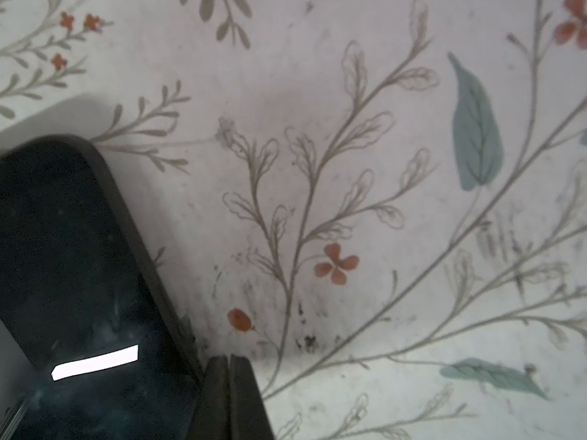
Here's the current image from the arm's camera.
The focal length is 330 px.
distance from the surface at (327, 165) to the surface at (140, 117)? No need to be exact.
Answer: The segment joining the surface at (327, 165) and the surface at (140, 117) has a length of 5 centimeters.
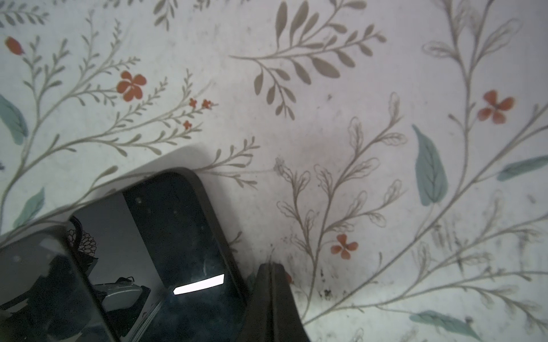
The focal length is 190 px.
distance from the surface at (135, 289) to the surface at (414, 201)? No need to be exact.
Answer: The segment joining the surface at (135, 289) and the surface at (414, 201) has a length of 14 centimeters.
